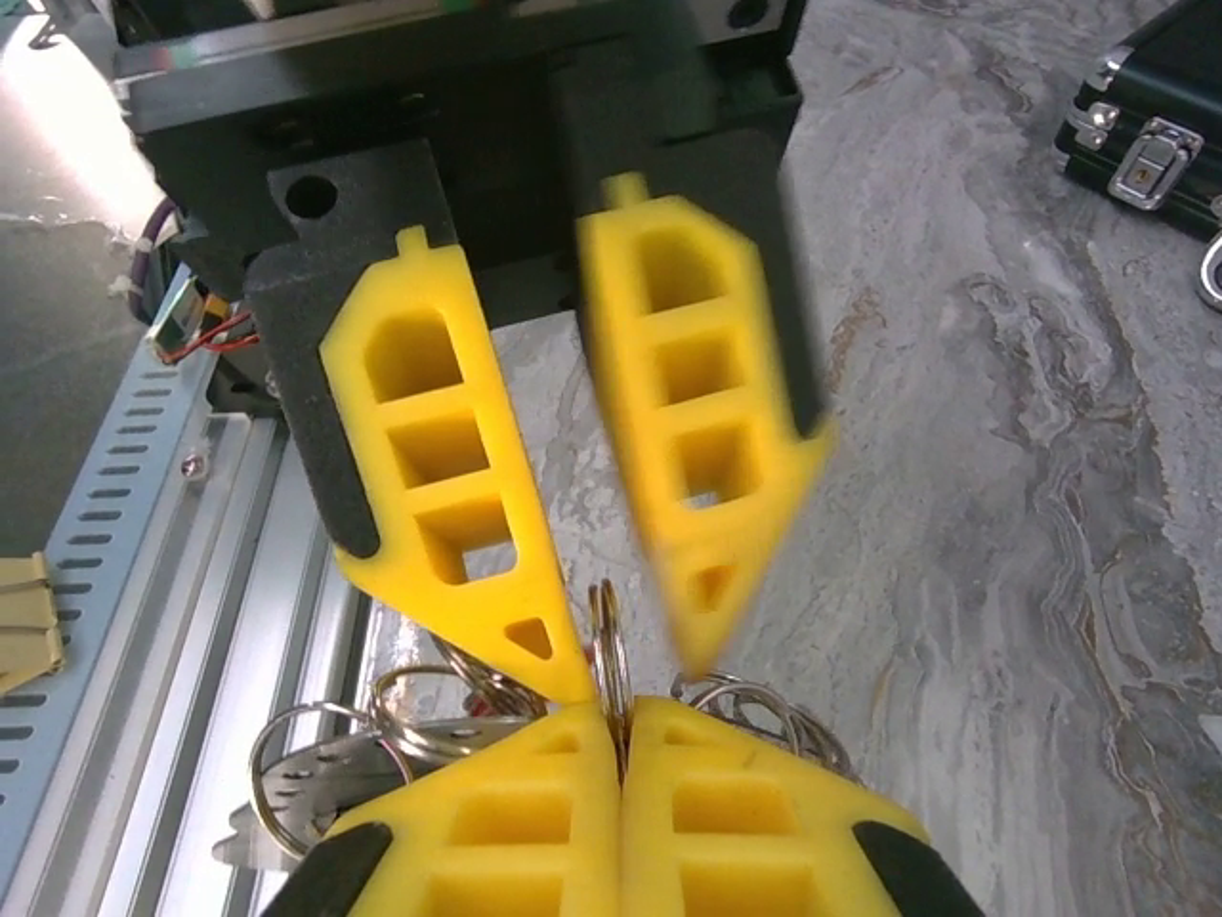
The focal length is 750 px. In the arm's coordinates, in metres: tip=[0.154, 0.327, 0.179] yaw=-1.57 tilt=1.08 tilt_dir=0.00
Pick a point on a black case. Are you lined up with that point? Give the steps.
Black case: pixel (1138, 134)
Going straight down, the gripper lands at: (624, 895)
Gap right in the image ≈ 0.255 m
Gap up in the image ≈ 0.310 m
Image right, in the arm's axes = (cos(yaw), sin(yaw)) = (cos(-1.57), sin(-1.57)) = (0.001, -1.000)
Image up, in the arm's axes = (-sin(yaw), cos(yaw)) = (1.000, 0.001)
Move = gap right * image right + gap up * image up = 0.255 * (0.001, -1.000) + 0.310 * (1.000, 0.001) = (0.310, -0.255) m
Target = tip + move = (0.154, 0.327) + (0.310, -0.255) = (0.464, 0.072) m
Distance to move = sqrt(0.310^2 + (-0.255)^2) = 0.401 m
Lined up (within 0.02 m)? 0.401 >= 0.02, so no
